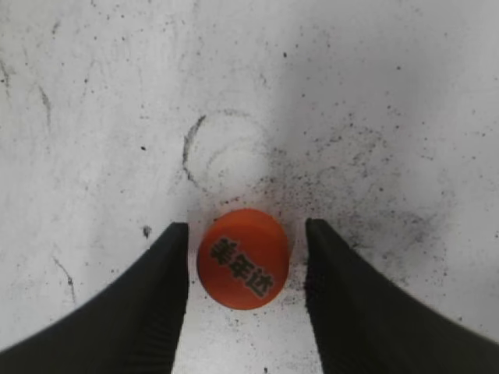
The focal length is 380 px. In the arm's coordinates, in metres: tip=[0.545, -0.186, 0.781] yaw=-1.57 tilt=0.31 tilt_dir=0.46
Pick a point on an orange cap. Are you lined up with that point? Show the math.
Orange cap: pixel (242, 259)
Where the gripper would land: (247, 252)
Error right in the image ≈ -0.001 m
Error up in the image ≈ 0.000 m
Image right, in the arm's axes = (cos(yaw), sin(yaw)) = (cos(-1.57), sin(-1.57)) = (0.001, -1.000)
Image up, in the arm's axes = (-sin(yaw), cos(yaw)) = (1.000, 0.001)
Move = error right × image right + error up × image up = -0.001 × (0.001, -1.000) + 0.000 × (1.000, 0.001) = (0.000, 0.001) m
Target = tip + move = (0.545, -0.186) + (0.000, 0.001) = (0.545, -0.185) m
Distance to move = √(0.000² + 0.001²) = 0.001 m
Lined up (within 0.02 m)? 0.001 < 0.02, so yes
